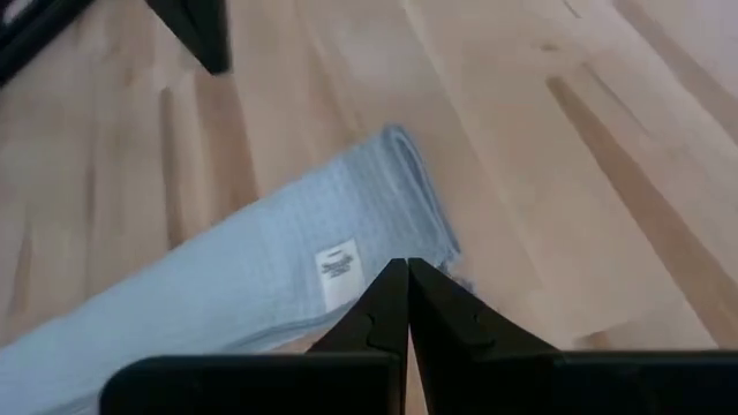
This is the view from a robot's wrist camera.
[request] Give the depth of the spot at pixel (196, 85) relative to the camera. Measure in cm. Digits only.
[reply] 32.1
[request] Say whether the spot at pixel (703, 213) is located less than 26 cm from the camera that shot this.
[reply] yes
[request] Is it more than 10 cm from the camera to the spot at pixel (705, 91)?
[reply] yes
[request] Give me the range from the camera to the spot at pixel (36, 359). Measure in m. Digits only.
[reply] 0.286
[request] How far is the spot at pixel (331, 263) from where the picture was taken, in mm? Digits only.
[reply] 198
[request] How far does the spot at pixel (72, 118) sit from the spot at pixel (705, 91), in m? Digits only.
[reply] 0.543
